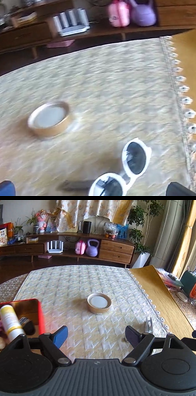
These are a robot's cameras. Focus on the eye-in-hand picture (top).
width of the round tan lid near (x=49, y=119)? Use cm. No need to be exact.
The span of the round tan lid near (x=49, y=119) from edge to edge is 8 cm.
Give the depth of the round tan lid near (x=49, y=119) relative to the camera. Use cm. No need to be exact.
The round tan lid near (x=49, y=119) appears at a camera distance of 40 cm.
